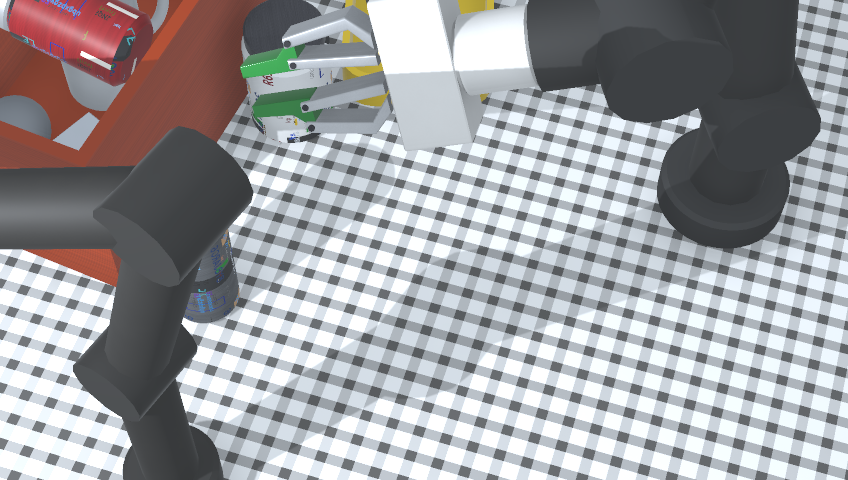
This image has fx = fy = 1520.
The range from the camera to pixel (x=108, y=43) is 1.149 metres.
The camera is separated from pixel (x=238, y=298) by 1.198 metres.
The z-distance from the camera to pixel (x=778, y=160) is 1.147 metres.
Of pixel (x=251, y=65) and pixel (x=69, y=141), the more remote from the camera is pixel (x=69, y=141).
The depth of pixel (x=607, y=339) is 1.187 metres.
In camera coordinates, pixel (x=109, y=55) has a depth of 1.150 metres.
